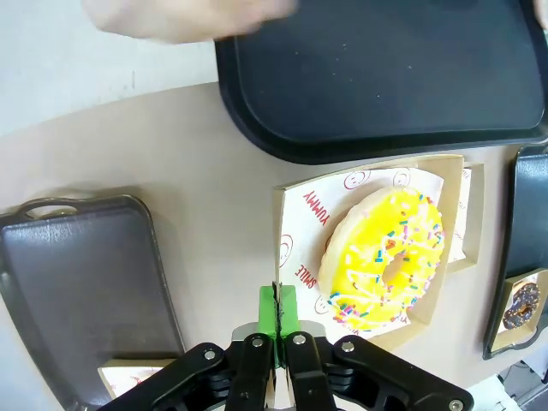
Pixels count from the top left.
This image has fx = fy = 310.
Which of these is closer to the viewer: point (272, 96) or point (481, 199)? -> Point (272, 96).
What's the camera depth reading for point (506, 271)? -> 39.0 cm.
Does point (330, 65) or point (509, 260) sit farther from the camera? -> Point (509, 260).
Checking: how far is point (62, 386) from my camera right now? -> 38.7 cm.
